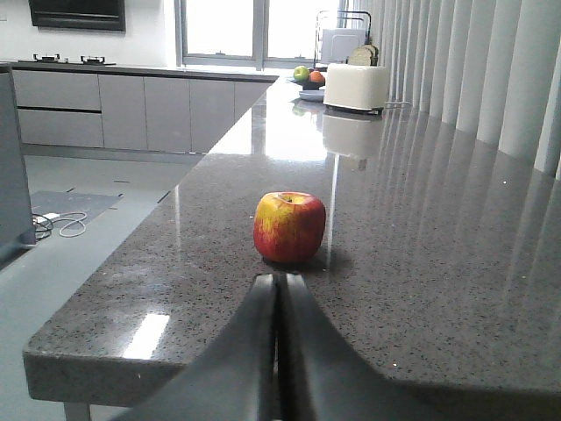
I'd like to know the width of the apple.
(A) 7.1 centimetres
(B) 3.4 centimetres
A
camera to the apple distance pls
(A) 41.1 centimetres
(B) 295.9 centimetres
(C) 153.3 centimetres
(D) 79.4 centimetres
A
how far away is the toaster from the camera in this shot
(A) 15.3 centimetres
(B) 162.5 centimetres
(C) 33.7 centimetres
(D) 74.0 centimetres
B
